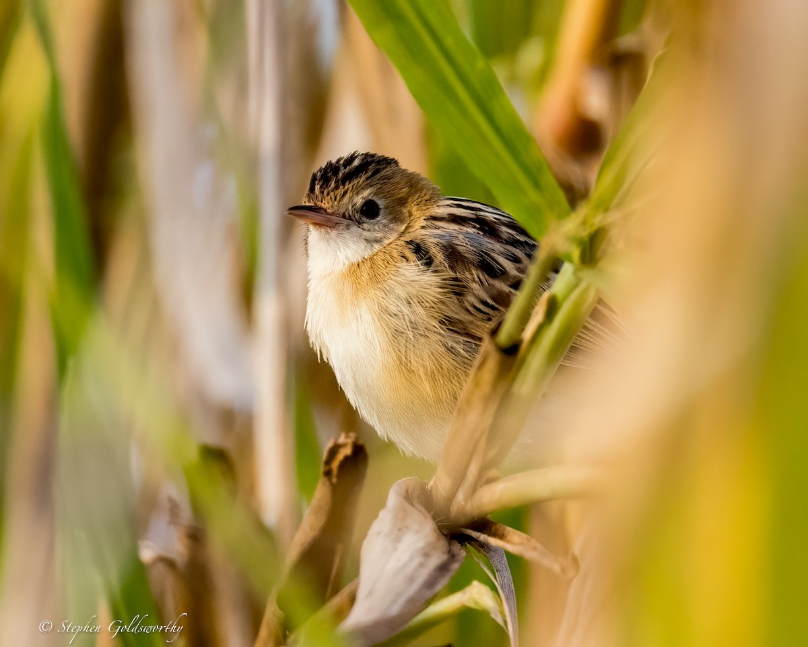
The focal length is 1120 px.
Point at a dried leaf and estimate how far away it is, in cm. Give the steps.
Pixel: (522, 546)
Edges: (463, 528), (577, 570)
Span in the image = √((577 − 463)² + (570 − 528)²) = 121 px
Actual span ≈ 1.7 cm
Depth = focal length × actual span ÷ span in the image = 1120 × 1.7 ÷ 121 = 15.7 cm
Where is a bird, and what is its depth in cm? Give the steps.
Pixel: (403, 290)
Edges: (386, 156), (427, 459)
Span in the image = √((427 − 386)² + (459 − 156)²) = 306 px
Actual span ≈ 5.4 cm
Depth = focal length × actual span ÷ span in the image = 1120 × 5.4 ÷ 306 = 19.8 cm
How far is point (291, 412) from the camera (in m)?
0.205
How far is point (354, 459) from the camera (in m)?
0.168
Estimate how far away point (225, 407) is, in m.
0.216
